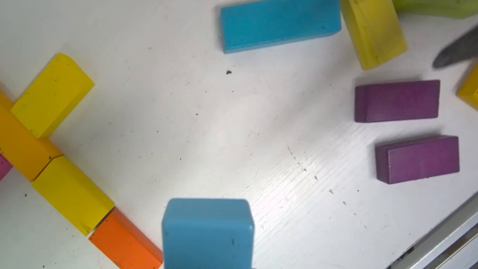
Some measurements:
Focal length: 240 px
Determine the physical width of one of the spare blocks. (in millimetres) Around 29 millimetres across.
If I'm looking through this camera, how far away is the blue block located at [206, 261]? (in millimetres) Roughly 77 millimetres from the viewpoint.
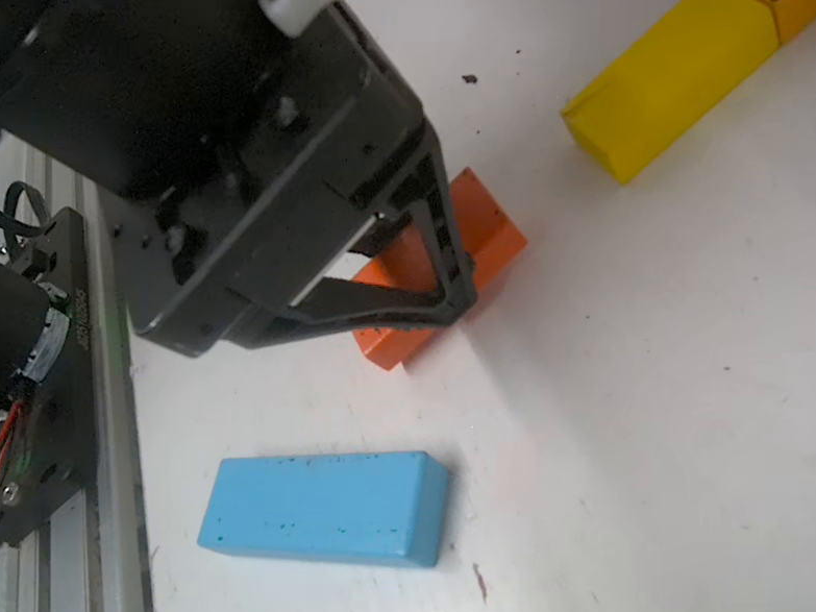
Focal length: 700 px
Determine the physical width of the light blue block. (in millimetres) Around 30 millimetres across.
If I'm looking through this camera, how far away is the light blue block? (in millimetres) Roughly 213 millimetres from the viewpoint.
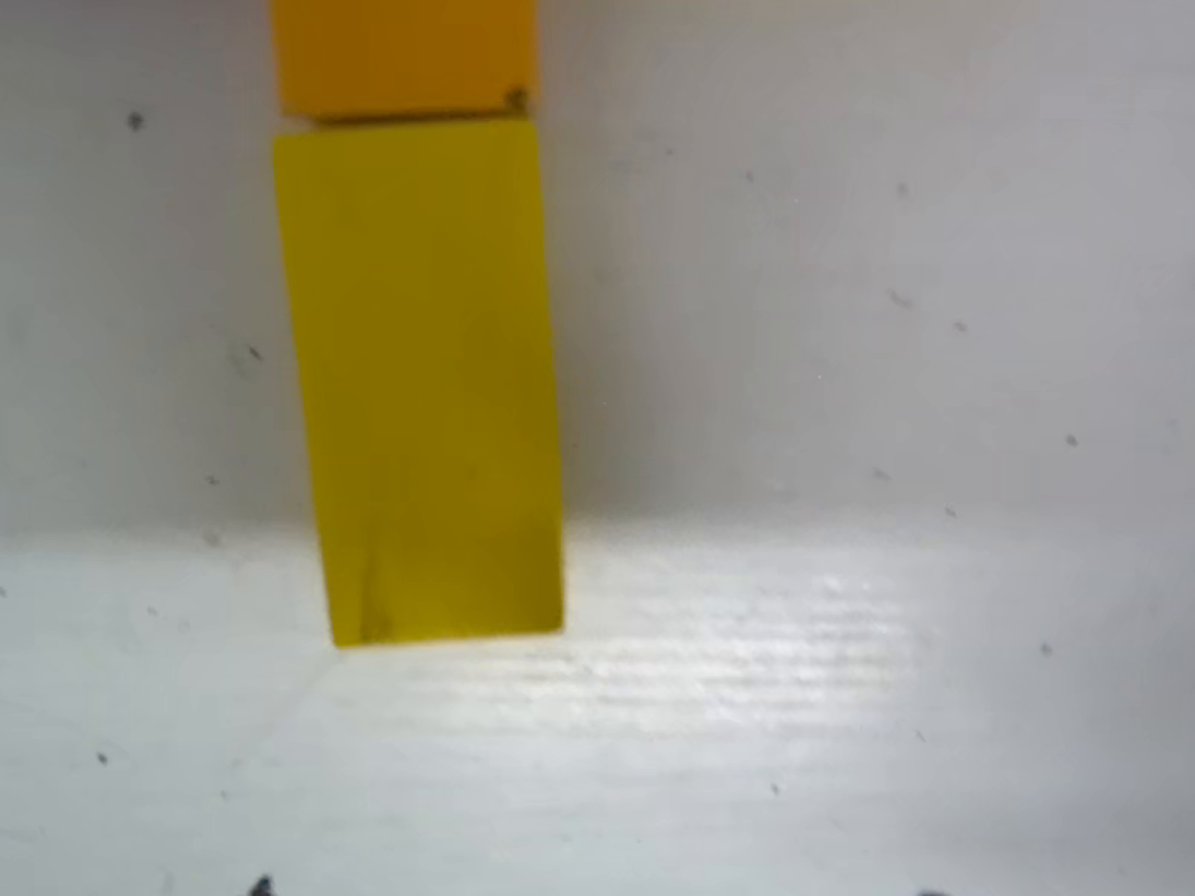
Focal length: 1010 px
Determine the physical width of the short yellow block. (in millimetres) Around 30 millimetres across.
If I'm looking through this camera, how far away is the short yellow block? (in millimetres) Roughly 121 millimetres from the viewpoint.
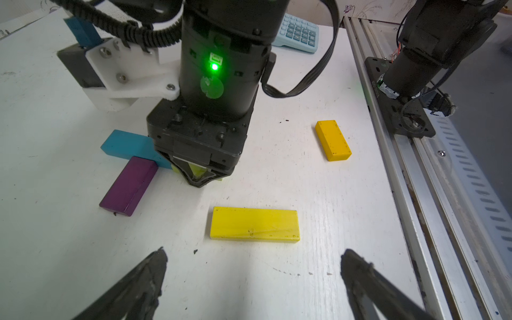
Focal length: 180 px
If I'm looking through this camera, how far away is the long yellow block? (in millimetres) Roughly 182 millimetres from the viewpoint.
